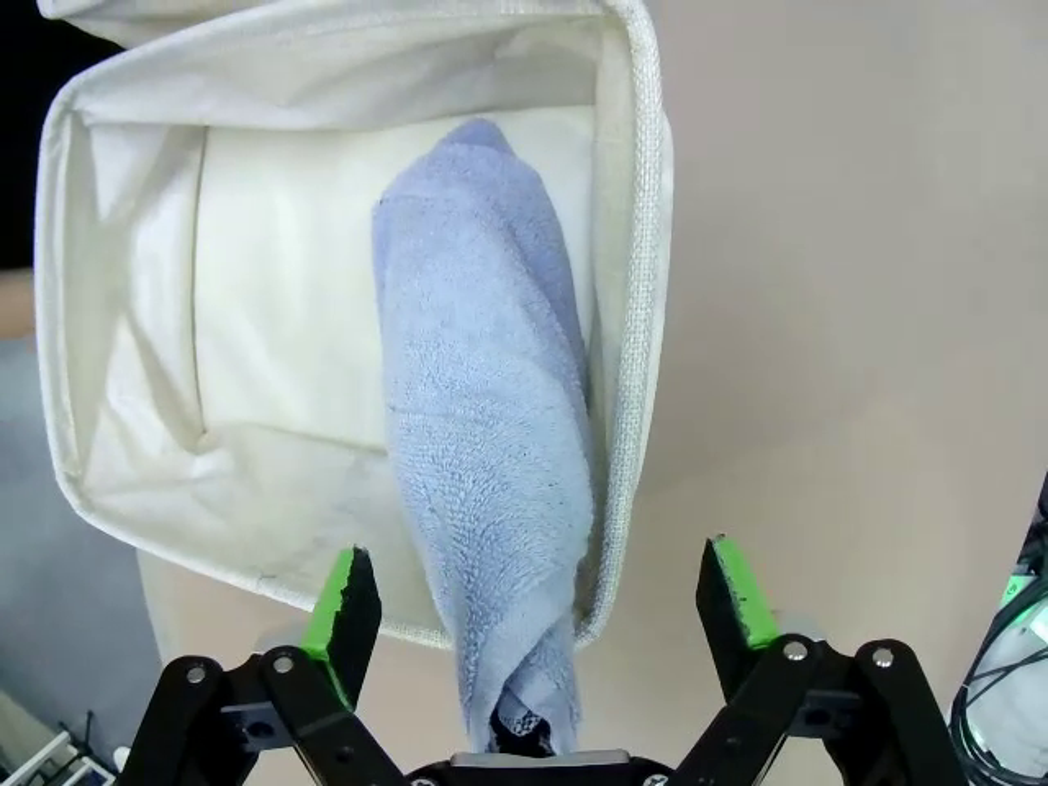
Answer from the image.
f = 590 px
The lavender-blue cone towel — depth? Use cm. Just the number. 16.1
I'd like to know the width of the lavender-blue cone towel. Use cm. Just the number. 5.9
